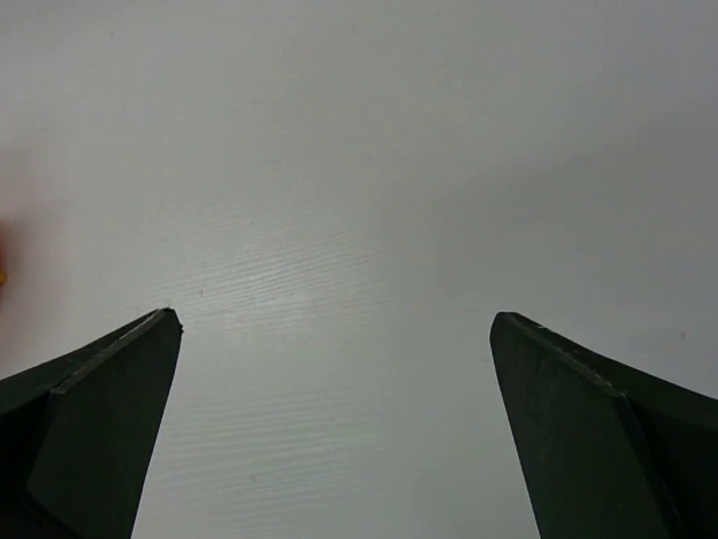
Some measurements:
### At what distance from the camera does pixel 172,398 appear, in inches? Roughly is fine. Leave out the unit.
14

### At what distance from the camera does pixel 194,86 appear, in inches? Roughly is fine. Leave out the unit.
17

### At what distance from the camera does pixel 383,410 appear, in inches? Roughly is fine. Leave out the unit.
13

### At what distance from the camera does pixel 20,221 appear, in inches? Roughly is fine. Leave out the unit.
17

### At what distance from the camera does pixel 484,342 appear, in inches? Roughly is fine. Leave out the unit.
13

### At what distance from the camera does pixel 244,437 appear, in inches? Roughly is fine. Leave out the unit.
14

### Camera-to-pixel 77,219 range, in inches? Roughly is fine. Leave out the unit.
16

### need distance pixel 383,410 to pixel 194,86
Report lengths in inches. Roughly is fine. Leave out the unit.
12

